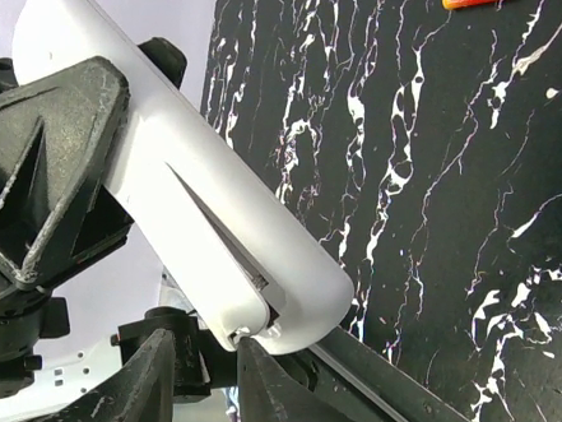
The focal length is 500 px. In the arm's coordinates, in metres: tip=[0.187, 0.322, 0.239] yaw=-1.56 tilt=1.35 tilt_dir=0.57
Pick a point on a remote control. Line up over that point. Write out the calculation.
Remote control: pixel (177, 191)
Spot straight below the gripper: right of the image
Gap right in the image ≈ 0.002 m
Gap up in the image ≈ 0.047 m
Image right, in the arm's axes = (cos(yaw), sin(yaw)) = (cos(-1.56), sin(-1.56)) = (0.011, -1.000)
Image up, in the arm's axes = (-sin(yaw), cos(yaw)) = (1.000, 0.011)
Move = gap right * image right + gap up * image up = 0.002 * (0.011, -1.000) + 0.047 * (1.000, 0.011) = (0.047, -0.001) m
Goal = tip + move = (0.187, 0.322) + (0.047, -0.001) = (0.234, 0.321) m
Distance to move = sqrt(0.047^2 + (-0.001)^2) = 0.047 m
Lined up before the move (within 0.02 m)? 0.047 >= 0.02, so no
